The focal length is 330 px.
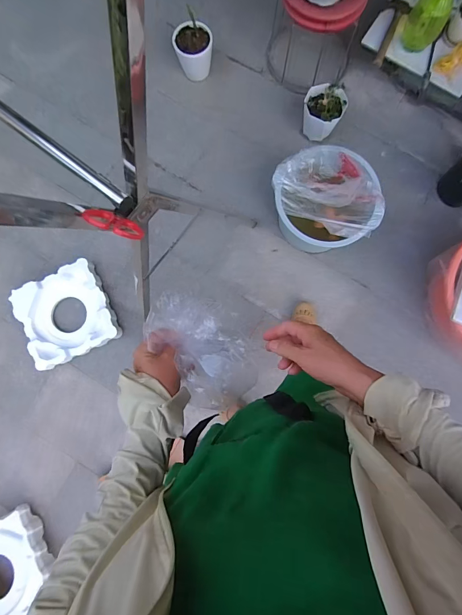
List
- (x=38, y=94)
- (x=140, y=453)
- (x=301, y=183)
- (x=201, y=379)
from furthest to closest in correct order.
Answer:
(x=38, y=94) → (x=301, y=183) → (x=201, y=379) → (x=140, y=453)

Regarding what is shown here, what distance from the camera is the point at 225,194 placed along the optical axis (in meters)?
1.463

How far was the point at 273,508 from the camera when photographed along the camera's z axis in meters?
0.222

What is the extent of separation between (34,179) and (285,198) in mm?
1117

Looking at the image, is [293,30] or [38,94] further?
[38,94]

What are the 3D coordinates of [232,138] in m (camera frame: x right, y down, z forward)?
(0.007, -0.784, 1.527)

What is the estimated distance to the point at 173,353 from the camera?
461mm

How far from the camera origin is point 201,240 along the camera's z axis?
1427mm

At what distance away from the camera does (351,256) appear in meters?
1.390

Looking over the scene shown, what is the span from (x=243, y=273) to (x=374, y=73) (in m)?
1.099

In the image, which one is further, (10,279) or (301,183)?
(10,279)

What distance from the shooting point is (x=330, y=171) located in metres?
1.265

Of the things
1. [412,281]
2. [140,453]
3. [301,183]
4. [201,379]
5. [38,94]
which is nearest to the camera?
[140,453]

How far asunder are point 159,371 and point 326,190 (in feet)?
3.540

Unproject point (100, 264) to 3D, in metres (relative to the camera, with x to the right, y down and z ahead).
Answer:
(-0.574, -0.190, 1.451)

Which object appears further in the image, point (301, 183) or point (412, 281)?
point (412, 281)

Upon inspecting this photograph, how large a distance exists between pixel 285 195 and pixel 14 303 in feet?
3.851

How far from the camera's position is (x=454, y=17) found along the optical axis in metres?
1.296

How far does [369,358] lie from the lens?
142.7 cm

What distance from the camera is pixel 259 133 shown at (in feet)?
4.972

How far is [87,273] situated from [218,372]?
1.075m

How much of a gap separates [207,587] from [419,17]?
1.757 m

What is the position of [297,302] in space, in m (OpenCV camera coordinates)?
(0.292, -0.021, 1.448)
